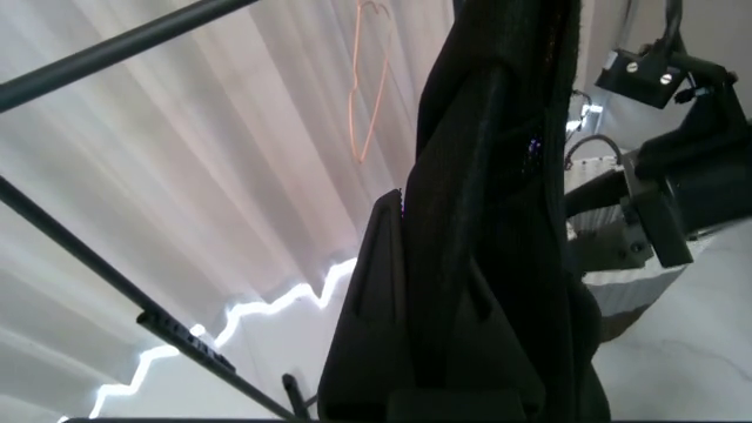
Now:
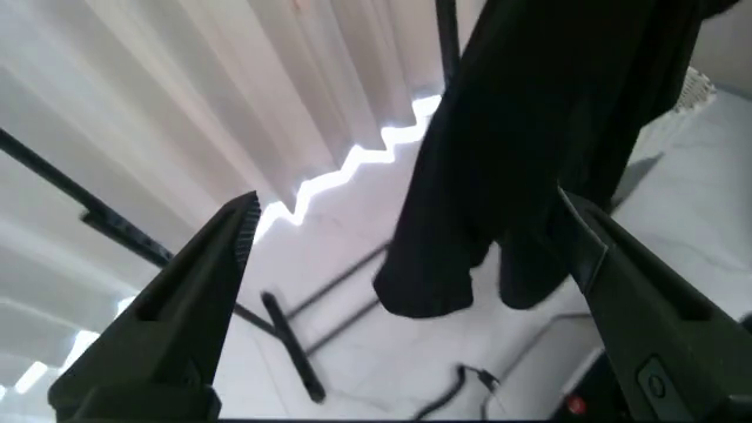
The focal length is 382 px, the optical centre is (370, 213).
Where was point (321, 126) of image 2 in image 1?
[350, 210]
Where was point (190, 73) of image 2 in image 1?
[237, 165]
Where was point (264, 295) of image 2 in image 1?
[286, 377]
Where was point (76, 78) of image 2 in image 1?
[139, 171]
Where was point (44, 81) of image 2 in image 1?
[112, 175]
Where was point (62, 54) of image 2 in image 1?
[131, 153]
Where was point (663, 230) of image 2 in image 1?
[692, 337]
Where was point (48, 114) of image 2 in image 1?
[110, 202]
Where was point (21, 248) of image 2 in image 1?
[64, 319]
